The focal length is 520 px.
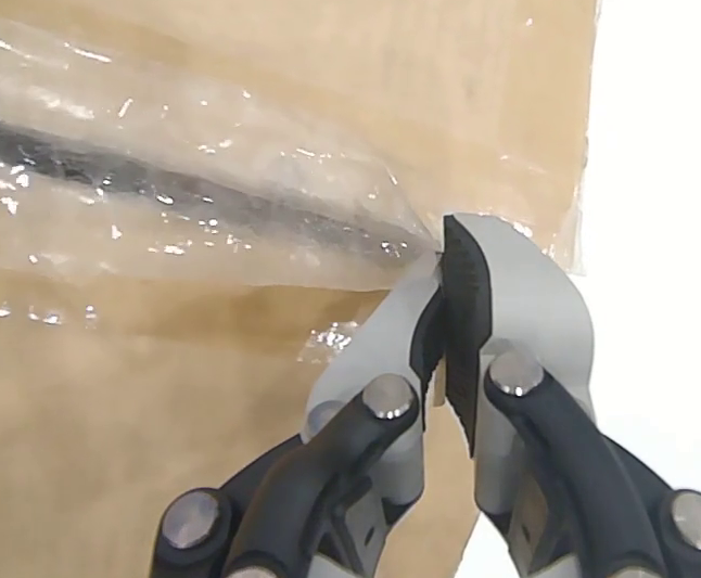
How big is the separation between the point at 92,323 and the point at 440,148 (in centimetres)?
8.9

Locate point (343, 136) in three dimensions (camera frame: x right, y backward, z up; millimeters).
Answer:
(-3, -131, 35)

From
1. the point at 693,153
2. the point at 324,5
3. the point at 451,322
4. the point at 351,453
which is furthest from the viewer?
the point at 693,153

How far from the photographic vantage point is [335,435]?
0.08 m

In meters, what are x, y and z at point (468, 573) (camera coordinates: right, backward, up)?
(0.083, -0.386, -0.208)

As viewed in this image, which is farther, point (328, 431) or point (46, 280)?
point (46, 280)

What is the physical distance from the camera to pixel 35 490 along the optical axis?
13.3cm

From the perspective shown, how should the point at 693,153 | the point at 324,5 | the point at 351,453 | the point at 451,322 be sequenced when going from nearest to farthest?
the point at 351,453, the point at 451,322, the point at 324,5, the point at 693,153

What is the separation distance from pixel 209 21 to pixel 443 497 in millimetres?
147

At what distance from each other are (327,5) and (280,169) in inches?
1.80

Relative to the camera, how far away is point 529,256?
0.09 m

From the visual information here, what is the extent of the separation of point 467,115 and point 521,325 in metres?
0.08

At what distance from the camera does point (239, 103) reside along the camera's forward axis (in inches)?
4.90

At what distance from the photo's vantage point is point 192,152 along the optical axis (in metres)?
0.12

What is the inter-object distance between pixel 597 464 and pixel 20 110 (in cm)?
12.3

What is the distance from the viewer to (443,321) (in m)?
0.11

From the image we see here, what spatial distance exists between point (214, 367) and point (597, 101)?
0.35m

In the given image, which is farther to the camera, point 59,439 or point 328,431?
point 59,439

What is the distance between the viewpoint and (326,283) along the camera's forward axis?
0.14m

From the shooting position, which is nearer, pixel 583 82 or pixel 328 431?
pixel 328 431

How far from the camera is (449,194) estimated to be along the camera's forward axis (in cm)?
13.8

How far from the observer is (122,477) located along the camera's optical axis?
137 mm

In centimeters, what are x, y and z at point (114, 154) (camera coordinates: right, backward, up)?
(-4.9, -11.8, 2.7)
